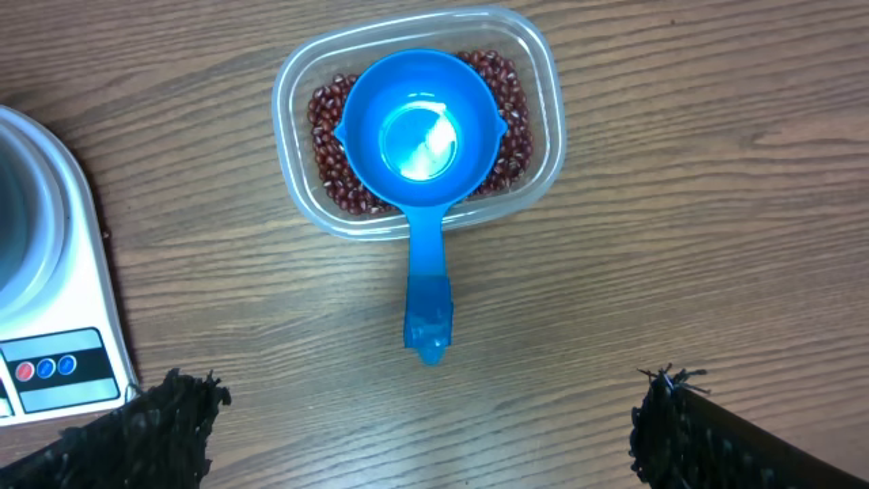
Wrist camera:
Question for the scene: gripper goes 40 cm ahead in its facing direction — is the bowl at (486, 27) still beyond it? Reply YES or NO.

NO

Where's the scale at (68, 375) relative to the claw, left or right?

It's left for the scale.

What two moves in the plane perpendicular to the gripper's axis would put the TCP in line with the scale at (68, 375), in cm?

It's 25.1 cm left and 13.7 cm down in the gripper's frame.

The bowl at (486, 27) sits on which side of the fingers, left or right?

It's right for the bowl at (486, 27).

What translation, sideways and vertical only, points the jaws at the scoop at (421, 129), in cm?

Correction is 0.7 cm left and 2.1 cm up.

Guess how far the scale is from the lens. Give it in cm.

Around 30.1 cm.

